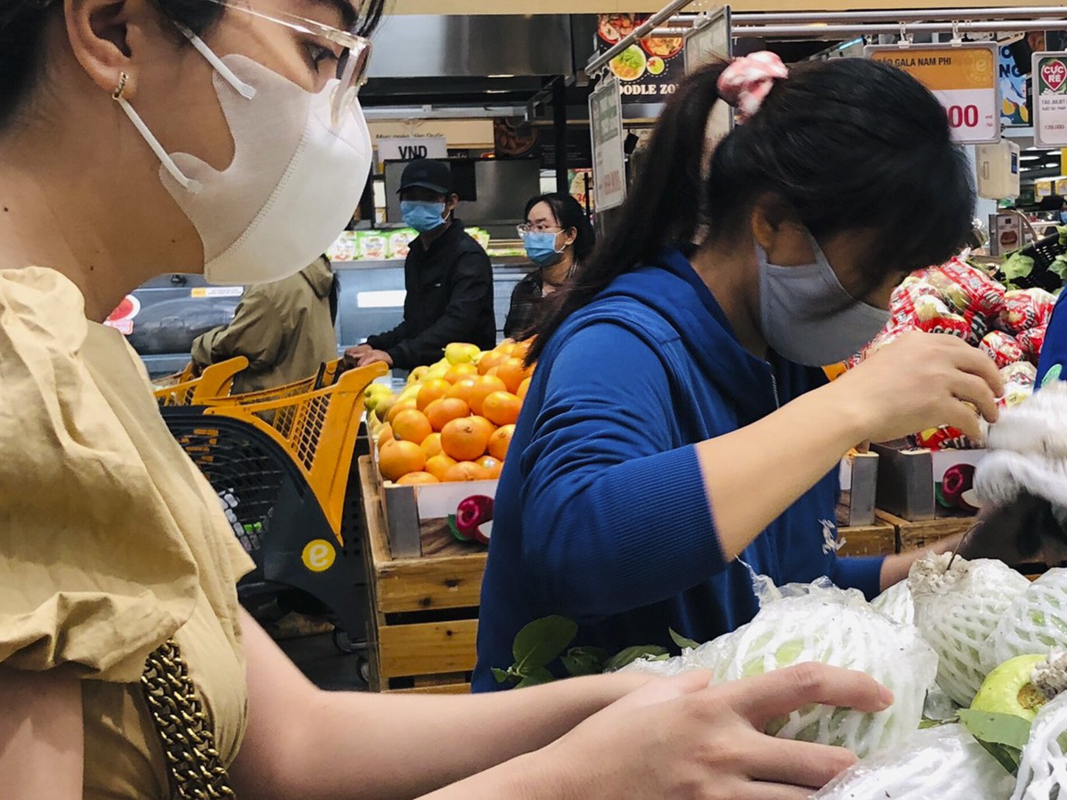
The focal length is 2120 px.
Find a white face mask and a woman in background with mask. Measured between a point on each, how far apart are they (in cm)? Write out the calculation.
White face mask: pixel (269, 171), depth ≈ 113.6 cm
Woman in background with mask: pixel (730, 359), depth ≈ 171.3 cm
Offset in the image plane ≈ 25.9 cm
Depth offset = 171.3 - 113.6 = 57.7 cm
Distance = √(offset in the image plane² + depth offset²) = √(25.9² + 57.7²) = 63.2 cm
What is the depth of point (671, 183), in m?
1.781
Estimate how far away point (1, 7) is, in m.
1.016
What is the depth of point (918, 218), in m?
1.668
